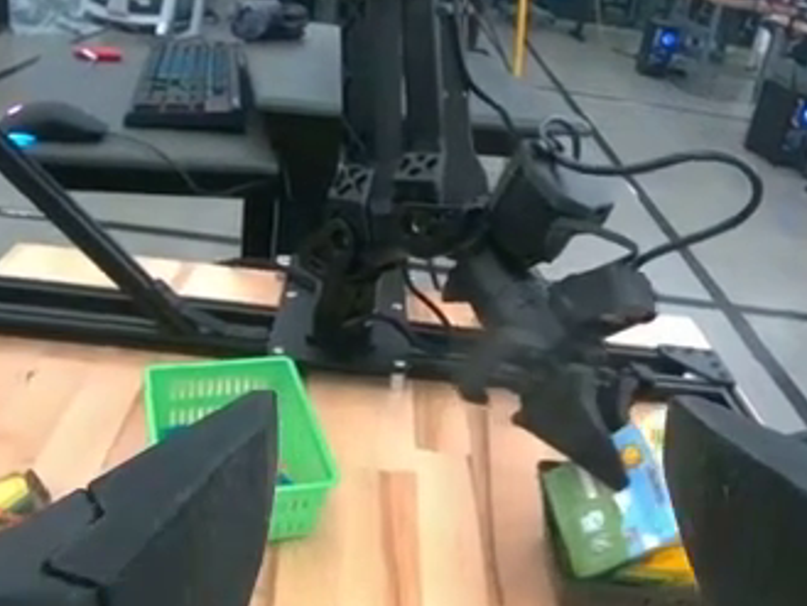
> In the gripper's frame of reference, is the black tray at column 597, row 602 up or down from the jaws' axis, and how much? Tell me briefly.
Move 0.303 meters down.
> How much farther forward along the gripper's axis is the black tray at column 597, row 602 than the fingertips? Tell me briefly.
I'd say 0.300 meters.
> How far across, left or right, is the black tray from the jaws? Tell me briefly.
Probably 0.104 meters to the right.
